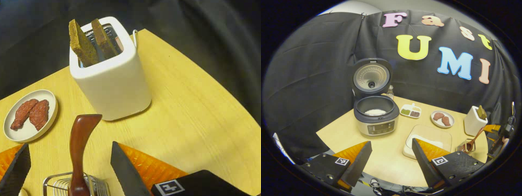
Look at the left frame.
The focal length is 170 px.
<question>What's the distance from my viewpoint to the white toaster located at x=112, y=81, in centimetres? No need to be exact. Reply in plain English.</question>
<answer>The white toaster located at x=112, y=81 has a depth from the camera of 27 centimetres.</answer>
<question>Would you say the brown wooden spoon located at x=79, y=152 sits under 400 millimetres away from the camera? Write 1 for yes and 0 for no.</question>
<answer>1</answer>
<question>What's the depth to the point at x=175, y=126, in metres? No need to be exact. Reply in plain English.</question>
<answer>Relative to the camera, the point at x=175, y=126 sits at a depth of 0.32 metres.</answer>
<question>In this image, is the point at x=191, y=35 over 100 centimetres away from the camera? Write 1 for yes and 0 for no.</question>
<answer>0</answer>
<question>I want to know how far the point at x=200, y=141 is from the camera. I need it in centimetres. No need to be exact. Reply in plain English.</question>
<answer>From the viewpoint of this photo, the point at x=200, y=141 is 28 centimetres away.</answer>
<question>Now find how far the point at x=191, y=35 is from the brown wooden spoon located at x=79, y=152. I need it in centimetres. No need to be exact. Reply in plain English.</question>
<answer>The estimated distance from the point at x=191, y=35 to the brown wooden spoon located at x=79, y=152 is 73 centimetres.</answer>
